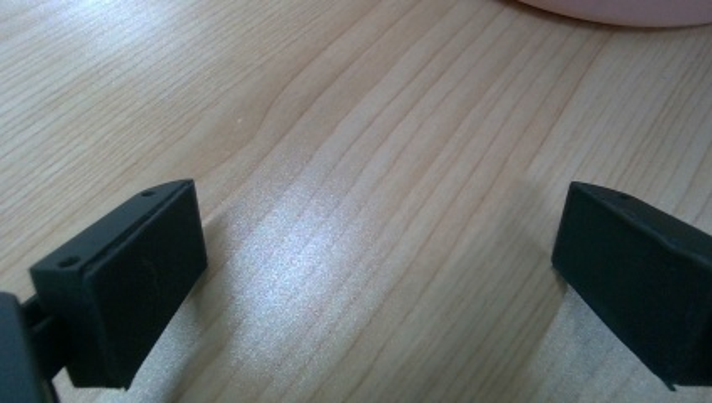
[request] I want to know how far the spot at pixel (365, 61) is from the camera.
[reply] Roughly 128 millimeters
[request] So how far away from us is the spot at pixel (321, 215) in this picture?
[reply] Roughly 106 millimeters
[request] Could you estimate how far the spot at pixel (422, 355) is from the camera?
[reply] Roughly 92 millimeters
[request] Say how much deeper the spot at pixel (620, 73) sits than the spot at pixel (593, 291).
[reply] Roughly 51 millimeters
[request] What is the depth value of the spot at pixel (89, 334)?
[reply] Roughly 59 millimeters
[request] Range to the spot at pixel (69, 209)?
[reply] Roughly 105 millimeters
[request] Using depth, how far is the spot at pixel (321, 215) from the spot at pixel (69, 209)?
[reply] Roughly 73 millimeters
